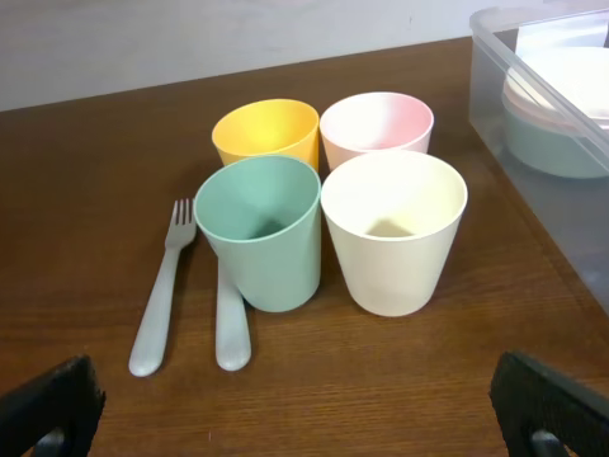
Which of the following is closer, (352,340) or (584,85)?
(352,340)

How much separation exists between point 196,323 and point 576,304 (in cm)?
24.6

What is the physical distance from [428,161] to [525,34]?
0.694 feet

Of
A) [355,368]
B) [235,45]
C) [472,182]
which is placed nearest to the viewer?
[355,368]

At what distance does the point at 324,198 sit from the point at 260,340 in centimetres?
10.5

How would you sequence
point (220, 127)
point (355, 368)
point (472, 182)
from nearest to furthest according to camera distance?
point (355, 368) → point (220, 127) → point (472, 182)

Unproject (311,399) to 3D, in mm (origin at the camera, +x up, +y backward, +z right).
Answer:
(-98, -235, 4)

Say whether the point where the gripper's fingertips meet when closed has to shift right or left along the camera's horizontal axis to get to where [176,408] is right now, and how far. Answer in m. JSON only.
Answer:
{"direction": "left", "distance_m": 0.074}

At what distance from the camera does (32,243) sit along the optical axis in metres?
0.376

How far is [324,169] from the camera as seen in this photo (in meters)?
0.386

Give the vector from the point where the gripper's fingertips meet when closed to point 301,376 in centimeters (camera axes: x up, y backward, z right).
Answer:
(-5.4, -15.1, 0.0)

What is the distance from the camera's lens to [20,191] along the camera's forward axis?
1.464 ft

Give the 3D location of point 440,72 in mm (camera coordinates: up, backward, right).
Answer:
(189, -500, 165)

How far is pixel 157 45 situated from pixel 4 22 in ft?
0.658

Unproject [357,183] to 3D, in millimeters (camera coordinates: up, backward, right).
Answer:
(28, -256, 32)

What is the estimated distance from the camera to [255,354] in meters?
0.260

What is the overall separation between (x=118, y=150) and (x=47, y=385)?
0.454 metres

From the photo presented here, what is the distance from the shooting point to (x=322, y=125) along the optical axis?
292 millimetres

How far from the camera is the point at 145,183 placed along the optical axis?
0.420m

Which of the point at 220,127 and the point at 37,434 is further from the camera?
the point at 220,127

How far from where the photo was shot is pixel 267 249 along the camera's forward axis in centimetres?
22.0

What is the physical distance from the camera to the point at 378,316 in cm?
26.8

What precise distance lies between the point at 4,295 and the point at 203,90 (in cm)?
35.2

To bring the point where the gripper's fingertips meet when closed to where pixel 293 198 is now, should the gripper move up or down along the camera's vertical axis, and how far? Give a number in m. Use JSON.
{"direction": "up", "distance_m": 0.054}

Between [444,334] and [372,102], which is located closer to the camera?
[444,334]

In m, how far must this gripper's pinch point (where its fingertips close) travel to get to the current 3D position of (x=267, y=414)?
0.156

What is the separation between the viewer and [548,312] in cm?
25.3
